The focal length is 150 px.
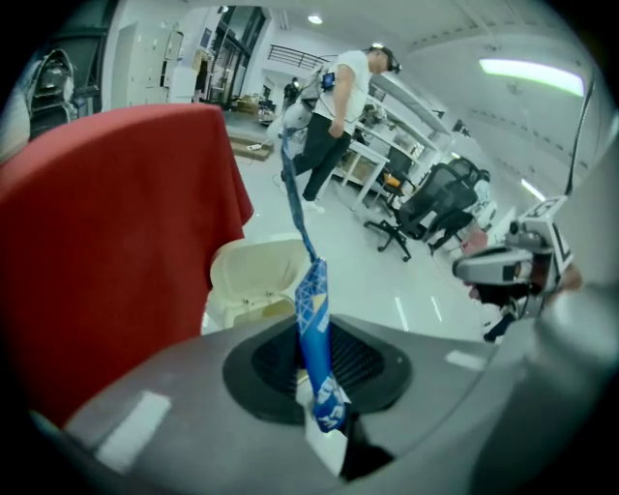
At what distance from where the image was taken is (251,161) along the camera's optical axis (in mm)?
1840

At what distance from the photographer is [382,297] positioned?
1.059 m

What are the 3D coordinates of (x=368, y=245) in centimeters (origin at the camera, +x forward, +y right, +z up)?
(146.8, 59.9, -3.6)

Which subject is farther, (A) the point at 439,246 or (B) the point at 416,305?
(A) the point at 439,246

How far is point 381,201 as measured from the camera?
2.653m

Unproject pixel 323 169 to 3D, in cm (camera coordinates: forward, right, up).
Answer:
(124.2, 11.6, 65.4)

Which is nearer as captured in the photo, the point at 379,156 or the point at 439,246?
the point at 379,156

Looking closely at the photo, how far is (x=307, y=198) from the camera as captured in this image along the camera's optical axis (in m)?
1.428

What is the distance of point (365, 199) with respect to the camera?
2.351 m

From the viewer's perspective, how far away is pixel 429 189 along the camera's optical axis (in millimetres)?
961

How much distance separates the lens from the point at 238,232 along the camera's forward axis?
202 mm

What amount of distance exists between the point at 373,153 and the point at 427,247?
74.10 inches

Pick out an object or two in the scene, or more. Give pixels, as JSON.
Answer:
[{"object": "crumpled blue wrapper", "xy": [315, 329]}]

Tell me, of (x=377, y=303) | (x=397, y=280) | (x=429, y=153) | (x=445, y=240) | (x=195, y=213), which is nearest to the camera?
(x=195, y=213)

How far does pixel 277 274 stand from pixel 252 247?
0.140m

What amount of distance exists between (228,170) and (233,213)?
0.055m

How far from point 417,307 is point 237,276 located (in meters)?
1.523

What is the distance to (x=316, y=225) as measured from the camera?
1.366 m
